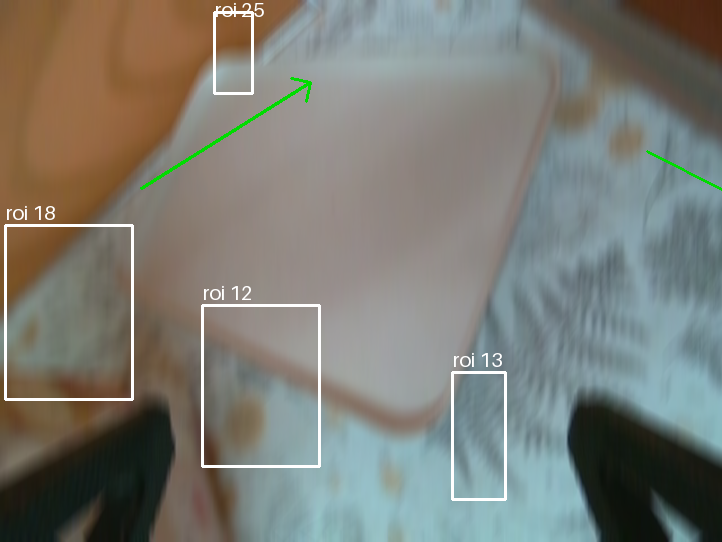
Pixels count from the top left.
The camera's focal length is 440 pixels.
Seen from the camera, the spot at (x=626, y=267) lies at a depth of 239 mm.
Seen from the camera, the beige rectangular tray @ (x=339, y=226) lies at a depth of 343 mm.
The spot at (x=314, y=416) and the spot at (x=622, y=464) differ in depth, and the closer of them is the spot at (x=622, y=464).
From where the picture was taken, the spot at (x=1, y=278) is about 566 mm away.
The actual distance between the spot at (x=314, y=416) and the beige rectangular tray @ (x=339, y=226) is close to 141 mm.
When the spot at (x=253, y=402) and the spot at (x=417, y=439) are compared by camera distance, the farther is the spot at (x=253, y=402).
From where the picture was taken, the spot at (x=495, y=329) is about 263 mm away.
